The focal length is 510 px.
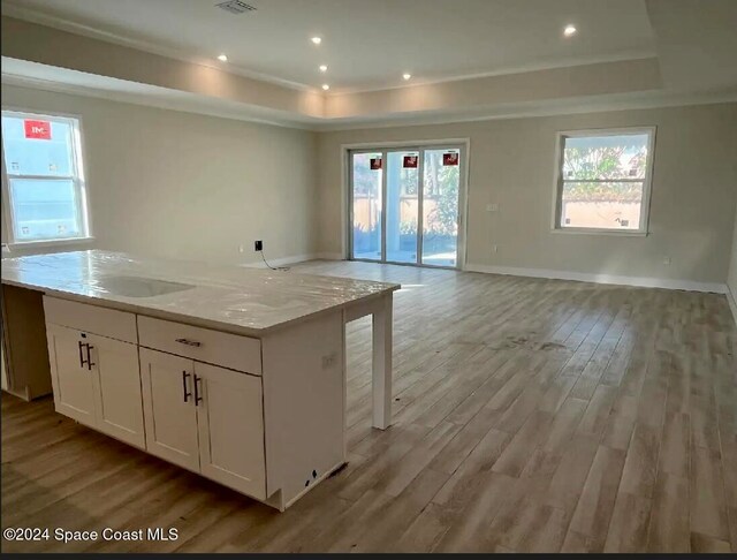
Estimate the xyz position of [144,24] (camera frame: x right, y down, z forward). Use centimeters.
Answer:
(-214, -243, 485)

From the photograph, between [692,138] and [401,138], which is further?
[401,138]

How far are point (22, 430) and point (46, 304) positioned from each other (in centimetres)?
76

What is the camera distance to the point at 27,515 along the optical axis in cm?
214

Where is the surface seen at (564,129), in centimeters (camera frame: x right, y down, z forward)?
(284, -217, 735)

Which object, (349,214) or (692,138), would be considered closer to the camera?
(692,138)

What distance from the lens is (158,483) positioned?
237cm

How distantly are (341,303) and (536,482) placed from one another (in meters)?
1.25

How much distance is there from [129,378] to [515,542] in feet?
6.09

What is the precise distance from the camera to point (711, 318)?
17.6 feet

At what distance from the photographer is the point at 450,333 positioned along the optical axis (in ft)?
15.9

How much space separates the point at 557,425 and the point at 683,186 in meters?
5.21

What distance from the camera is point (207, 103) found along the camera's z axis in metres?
6.83

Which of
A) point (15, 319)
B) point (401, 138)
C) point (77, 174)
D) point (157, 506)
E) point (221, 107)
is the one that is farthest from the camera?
point (401, 138)

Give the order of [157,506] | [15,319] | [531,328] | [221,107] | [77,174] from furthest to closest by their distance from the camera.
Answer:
1. [221,107]
2. [77,174]
3. [531,328]
4. [15,319]
5. [157,506]

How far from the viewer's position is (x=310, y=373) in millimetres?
2236

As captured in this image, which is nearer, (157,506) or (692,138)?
(157,506)

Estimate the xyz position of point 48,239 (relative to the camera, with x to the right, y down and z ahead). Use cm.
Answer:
(-369, -47, 587)

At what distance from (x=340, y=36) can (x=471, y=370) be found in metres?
3.59

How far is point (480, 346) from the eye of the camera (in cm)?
446

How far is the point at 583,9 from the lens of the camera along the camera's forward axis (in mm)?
4434

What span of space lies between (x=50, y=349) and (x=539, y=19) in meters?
4.70

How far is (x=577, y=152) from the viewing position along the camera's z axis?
743 cm
